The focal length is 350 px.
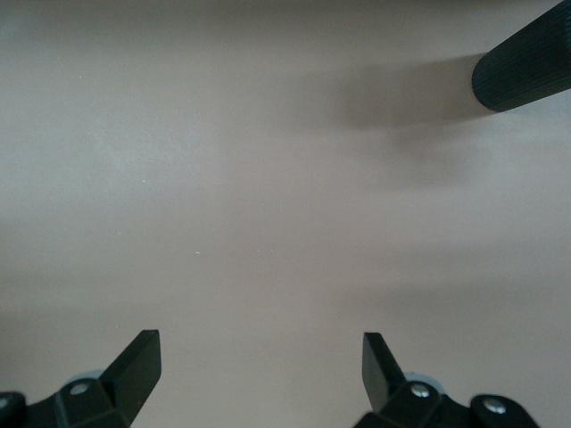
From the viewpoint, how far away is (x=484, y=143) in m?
0.55

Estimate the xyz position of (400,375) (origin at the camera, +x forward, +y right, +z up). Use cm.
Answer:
(11.6, 3.8, -5.4)

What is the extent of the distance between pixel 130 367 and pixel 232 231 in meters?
0.45

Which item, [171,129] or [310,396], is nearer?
[171,129]

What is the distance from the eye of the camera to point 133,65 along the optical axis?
1.787ft

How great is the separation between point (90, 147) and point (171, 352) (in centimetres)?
36.7

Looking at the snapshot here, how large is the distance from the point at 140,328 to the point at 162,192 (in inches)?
9.28

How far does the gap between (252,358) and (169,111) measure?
0.43 metres

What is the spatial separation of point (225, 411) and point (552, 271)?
0.60 meters

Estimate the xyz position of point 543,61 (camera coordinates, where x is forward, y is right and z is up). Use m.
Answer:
(0.380, 0.285, 0.171)

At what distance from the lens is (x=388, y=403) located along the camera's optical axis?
101 mm

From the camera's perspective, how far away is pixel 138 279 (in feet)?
1.89

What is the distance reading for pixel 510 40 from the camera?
44.5 cm

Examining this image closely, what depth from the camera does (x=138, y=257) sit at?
0.57 m

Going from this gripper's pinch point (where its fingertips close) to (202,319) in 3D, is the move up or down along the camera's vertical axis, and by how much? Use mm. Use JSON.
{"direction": "down", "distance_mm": 116}

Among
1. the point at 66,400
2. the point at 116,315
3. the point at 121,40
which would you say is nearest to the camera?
the point at 66,400

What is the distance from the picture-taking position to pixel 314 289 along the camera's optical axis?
1.882 ft

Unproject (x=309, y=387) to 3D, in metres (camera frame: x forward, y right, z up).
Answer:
(0.589, 0.037, -0.295)

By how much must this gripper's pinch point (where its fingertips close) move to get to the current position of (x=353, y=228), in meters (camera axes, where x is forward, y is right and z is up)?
(0.400, 0.118, 0.038)

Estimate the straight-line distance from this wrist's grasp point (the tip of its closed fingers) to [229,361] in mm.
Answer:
471

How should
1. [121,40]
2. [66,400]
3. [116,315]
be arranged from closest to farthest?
1. [66,400]
2. [121,40]
3. [116,315]

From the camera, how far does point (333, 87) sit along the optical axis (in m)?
0.55

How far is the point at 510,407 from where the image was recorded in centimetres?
9.4

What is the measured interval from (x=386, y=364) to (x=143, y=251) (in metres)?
0.53

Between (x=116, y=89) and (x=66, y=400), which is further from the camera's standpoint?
(x=116, y=89)

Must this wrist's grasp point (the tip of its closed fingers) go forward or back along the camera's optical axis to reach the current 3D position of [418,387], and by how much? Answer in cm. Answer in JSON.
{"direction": "back", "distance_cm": 5.9}
